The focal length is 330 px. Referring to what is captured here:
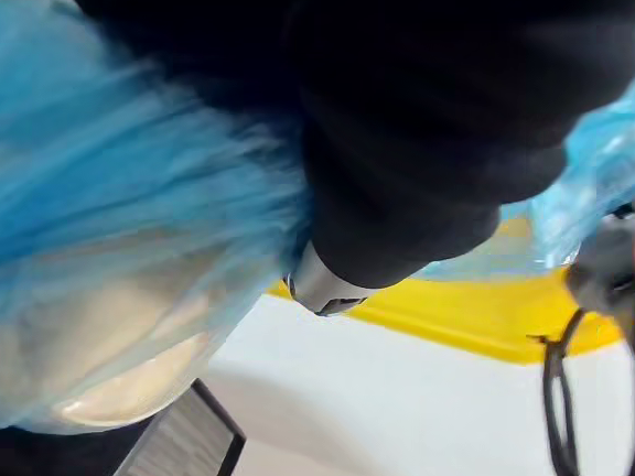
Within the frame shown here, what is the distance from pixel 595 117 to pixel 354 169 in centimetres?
14.5

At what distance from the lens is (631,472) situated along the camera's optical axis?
0.427 feet

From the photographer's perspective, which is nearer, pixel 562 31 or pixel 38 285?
pixel 562 31

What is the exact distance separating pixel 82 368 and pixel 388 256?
80 millimetres

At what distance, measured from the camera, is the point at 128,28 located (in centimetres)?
6.3

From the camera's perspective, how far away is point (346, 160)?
0.07m

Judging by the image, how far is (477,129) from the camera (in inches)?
2.21

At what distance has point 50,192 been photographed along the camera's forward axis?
2.84 inches

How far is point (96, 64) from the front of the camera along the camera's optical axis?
0.215 ft

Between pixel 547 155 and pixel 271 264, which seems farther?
pixel 271 264

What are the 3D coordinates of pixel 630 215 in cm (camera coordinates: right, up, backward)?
(15.4, 1.1, -16.1)

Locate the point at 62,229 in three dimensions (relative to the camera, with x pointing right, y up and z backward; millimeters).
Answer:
(-58, 2, -77)

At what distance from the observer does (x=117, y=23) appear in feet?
0.20

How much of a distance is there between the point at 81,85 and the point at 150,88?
1.2 cm

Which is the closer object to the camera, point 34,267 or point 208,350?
point 34,267

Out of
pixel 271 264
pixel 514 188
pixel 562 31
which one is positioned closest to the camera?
pixel 562 31

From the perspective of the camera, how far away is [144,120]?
72 mm

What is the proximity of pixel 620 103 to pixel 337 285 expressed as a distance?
0.487 feet

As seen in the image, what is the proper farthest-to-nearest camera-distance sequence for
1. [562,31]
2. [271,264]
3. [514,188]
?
1. [271,264]
2. [514,188]
3. [562,31]

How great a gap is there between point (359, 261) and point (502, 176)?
0.04 meters

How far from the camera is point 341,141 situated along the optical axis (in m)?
0.06

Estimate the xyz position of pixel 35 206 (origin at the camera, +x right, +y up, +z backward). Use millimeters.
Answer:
(-61, 7, -72)
